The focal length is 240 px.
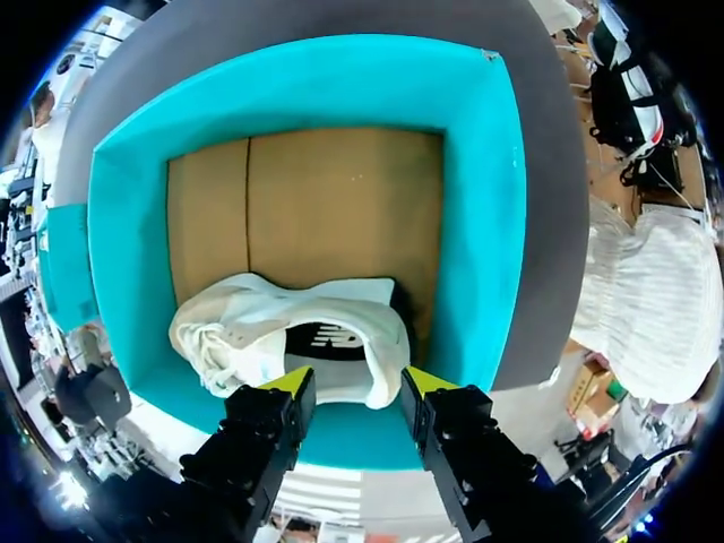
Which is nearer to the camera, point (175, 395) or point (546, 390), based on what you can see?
point (175, 395)

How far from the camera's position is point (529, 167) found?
0.682 ft

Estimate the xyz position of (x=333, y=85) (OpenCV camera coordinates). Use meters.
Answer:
(-0.019, -0.137, 0.130)

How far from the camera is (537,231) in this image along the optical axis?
226 millimetres

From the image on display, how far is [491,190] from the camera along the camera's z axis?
12.2 centimetres

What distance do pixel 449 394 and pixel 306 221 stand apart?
21.0cm

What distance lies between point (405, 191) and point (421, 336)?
159 millimetres

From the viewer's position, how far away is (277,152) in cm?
22.2

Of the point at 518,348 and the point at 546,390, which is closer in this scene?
the point at 518,348

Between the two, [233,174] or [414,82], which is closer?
[414,82]

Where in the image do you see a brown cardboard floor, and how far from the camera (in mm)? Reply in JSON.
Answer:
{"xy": [329, 204], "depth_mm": 234}

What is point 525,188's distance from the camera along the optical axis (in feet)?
0.307

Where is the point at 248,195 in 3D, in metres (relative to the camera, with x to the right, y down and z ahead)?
(-0.125, -0.092, 0.236)

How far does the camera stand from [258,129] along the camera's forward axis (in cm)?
20.0

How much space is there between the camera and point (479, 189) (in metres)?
0.140

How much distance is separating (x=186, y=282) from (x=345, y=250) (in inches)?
9.04

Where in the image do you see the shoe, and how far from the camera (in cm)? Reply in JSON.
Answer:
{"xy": [261, 328], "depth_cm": 16.2}

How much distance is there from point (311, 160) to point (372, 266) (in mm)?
129

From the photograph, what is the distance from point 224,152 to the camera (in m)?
0.224
